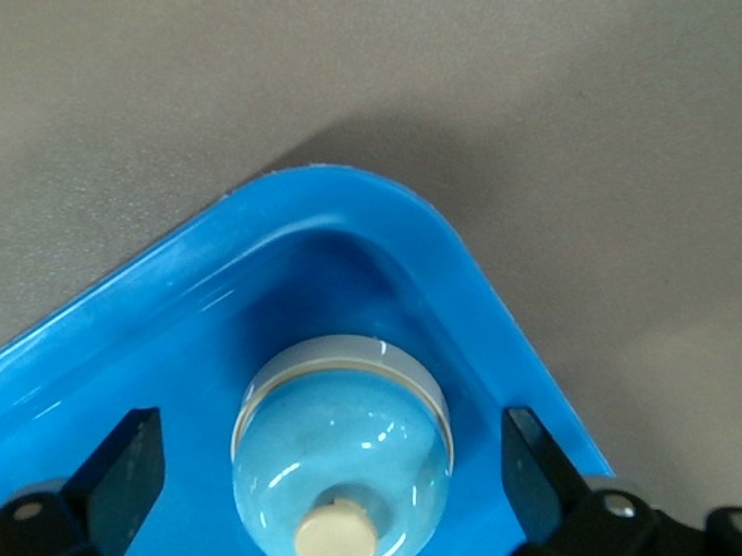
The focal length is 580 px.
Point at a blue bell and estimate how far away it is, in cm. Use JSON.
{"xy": [340, 446], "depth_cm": 14.1}
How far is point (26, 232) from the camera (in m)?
0.164
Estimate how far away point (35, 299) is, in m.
0.170
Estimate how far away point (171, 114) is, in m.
0.155
